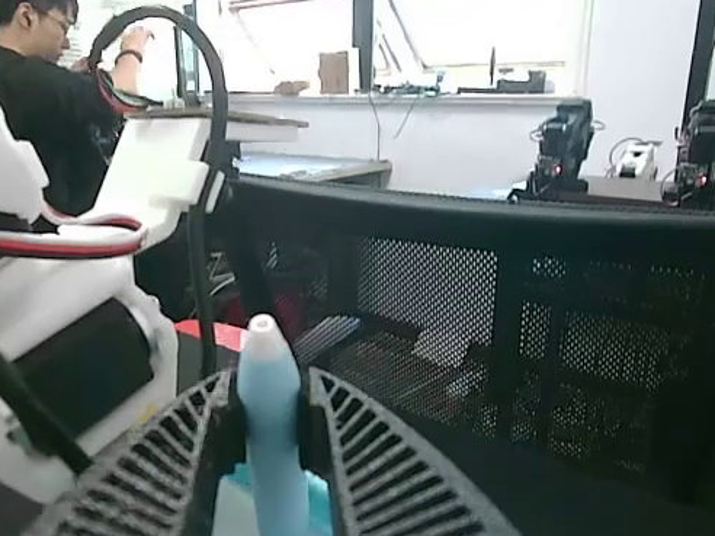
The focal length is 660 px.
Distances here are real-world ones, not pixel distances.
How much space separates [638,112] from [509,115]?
47.2cm

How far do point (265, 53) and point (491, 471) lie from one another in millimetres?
3223

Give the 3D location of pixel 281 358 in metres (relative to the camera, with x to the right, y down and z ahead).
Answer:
(-0.014, 0.017, 0.123)

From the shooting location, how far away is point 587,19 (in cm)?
244.7

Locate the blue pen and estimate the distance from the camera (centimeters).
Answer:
(266, 456), 12.9 centimeters

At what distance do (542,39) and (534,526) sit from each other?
2.51 m

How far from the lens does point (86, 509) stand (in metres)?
0.09

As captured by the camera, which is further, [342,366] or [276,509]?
[342,366]

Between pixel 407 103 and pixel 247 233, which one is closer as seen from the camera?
pixel 247 233

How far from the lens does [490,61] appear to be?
2750 mm

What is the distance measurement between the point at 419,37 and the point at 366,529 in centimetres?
301.3

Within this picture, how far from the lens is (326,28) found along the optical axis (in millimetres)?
3151

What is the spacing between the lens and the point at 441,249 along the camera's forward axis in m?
0.50

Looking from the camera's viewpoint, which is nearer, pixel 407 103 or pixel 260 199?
pixel 260 199

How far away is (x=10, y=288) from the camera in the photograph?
14.4 centimetres

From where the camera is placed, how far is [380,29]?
9.853 feet

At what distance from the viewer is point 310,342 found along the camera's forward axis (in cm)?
60.1

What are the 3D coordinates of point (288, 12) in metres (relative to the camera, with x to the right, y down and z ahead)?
(-0.340, -1.255, 3.239)
